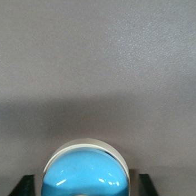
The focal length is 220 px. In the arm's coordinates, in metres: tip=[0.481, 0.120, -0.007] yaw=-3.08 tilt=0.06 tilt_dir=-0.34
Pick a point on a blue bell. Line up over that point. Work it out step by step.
Blue bell: at (86, 189)
Where the gripper would land: (86, 181)
Offset right in the image ≈ 0.005 m
Offset up in the image ≈ 0.016 m, ignoring height (the point only appears below the landing spot because of the viewpoint)
Image right, in the arm's axes = (cos(yaw), sin(yaw)) = (cos(-3.08), sin(-3.08)) = (-0.998, -0.062)
Image up, in the arm's axes = (-sin(yaw), cos(yaw)) = (0.062, -0.998)
Move = offset right × image right + offset up × image up = 0.005 × (-0.998, -0.062) + 0.016 × (0.062, -0.998) = (-0.004, -0.016) m
Goal = tip + move = (0.481, 0.120) + (-0.004, -0.016) = (0.477, 0.104) m
Distance to move = √((-0.004)² + (-0.016)²) = 0.016 m
Lined up before moving (within 0.02 m)? 0.016 < 0.02, so yes
